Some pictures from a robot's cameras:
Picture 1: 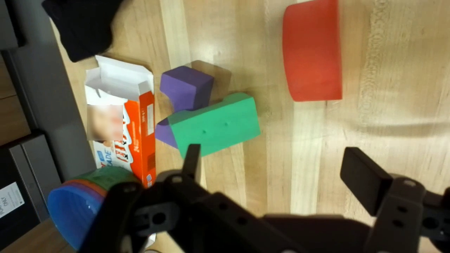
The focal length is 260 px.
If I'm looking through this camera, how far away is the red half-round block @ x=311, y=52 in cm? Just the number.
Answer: 17.8
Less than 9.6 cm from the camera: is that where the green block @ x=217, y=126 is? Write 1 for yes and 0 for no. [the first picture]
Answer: 0
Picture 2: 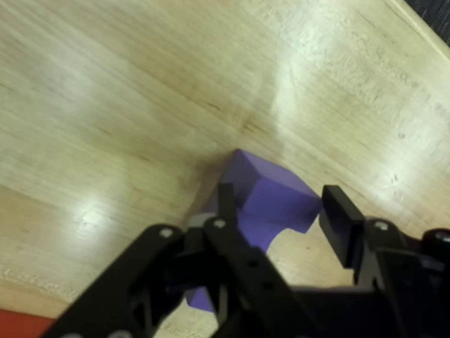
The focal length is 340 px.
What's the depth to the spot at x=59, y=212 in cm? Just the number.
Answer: 17.6
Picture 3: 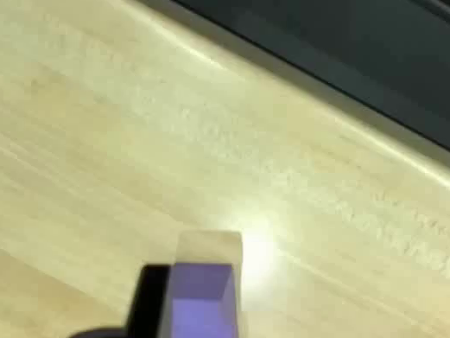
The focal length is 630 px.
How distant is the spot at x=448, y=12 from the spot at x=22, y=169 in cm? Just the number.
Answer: 109.2
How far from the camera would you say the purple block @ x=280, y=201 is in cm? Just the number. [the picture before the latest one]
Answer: 15.9
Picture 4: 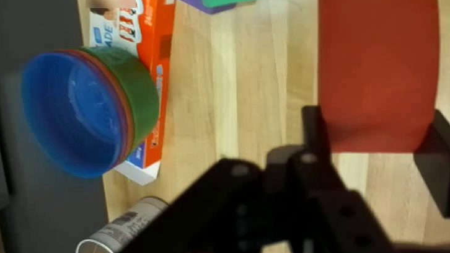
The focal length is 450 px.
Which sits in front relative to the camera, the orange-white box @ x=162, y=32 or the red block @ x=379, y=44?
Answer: red block
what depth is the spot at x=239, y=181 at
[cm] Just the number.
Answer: 11.4
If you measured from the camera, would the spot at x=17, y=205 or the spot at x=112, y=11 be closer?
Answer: spot at x=112, y=11
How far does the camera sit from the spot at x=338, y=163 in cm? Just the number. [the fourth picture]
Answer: 39.5
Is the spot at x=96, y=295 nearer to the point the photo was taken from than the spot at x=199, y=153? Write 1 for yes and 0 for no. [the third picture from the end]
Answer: 1
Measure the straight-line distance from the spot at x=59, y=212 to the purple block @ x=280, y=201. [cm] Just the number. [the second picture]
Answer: 11.2
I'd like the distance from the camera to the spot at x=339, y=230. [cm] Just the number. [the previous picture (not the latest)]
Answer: 35.6
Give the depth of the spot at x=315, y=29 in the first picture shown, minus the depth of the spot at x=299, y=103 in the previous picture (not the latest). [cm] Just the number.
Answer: -15.8
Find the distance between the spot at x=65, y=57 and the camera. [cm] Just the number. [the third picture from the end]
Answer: 15.0
